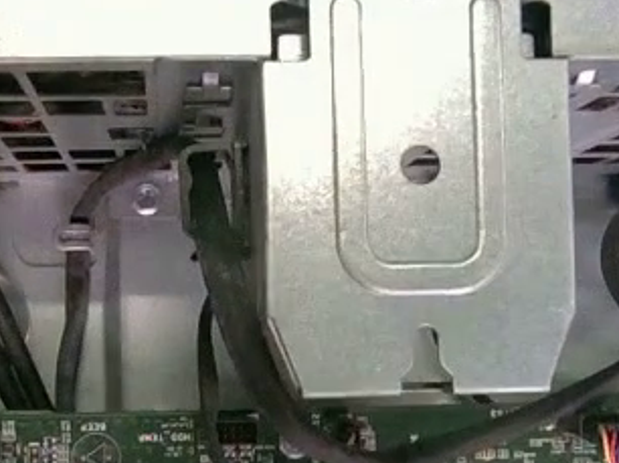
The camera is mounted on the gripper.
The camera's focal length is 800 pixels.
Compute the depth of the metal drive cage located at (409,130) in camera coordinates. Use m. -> Close to 0.13 meters.
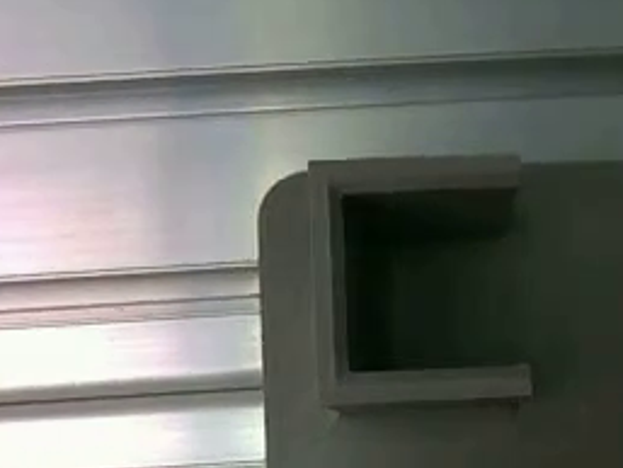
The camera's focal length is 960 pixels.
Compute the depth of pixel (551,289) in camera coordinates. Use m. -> Close to 0.18 meters.
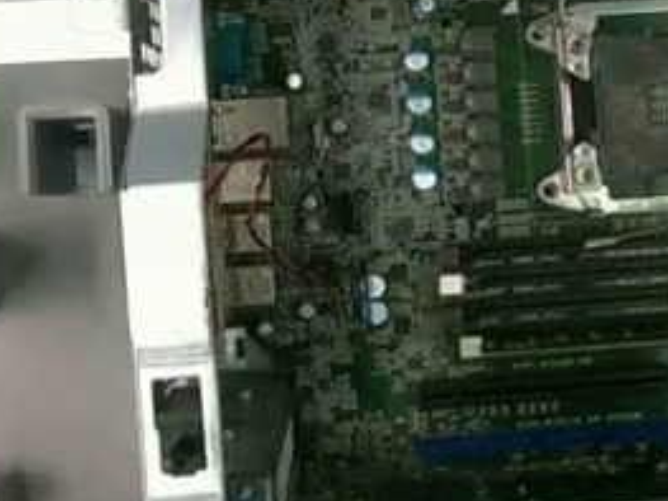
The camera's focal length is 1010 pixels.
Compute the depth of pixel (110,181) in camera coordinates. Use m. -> Close to 0.33 meters.
